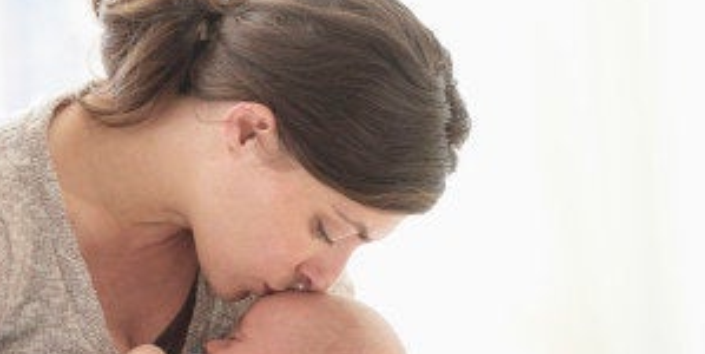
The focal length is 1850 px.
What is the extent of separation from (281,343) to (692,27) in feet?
6.42

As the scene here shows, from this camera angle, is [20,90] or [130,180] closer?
[130,180]

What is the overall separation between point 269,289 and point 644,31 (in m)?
2.08

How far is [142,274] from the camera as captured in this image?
1.89 meters

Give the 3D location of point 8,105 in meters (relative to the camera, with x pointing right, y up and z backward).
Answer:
(-0.67, 0.14, -3.62)

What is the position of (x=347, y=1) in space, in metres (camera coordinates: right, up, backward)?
(0.00, 0.17, -1.80)

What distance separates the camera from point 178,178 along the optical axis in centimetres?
183

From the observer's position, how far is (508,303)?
12.1 feet

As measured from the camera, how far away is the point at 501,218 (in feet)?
12.3

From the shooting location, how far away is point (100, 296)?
1.84m

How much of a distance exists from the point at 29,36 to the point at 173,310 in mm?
1842

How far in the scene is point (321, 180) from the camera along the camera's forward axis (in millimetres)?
1758

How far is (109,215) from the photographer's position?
1.84 m

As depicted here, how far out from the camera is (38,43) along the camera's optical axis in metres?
3.67

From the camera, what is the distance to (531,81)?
376cm

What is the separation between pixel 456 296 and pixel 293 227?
195cm

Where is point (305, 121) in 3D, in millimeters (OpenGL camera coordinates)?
(-44, 52, -1746)

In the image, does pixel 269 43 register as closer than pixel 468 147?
Yes

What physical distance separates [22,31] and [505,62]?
0.96m

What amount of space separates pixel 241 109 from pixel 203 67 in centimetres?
9

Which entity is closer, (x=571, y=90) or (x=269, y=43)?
(x=269, y=43)
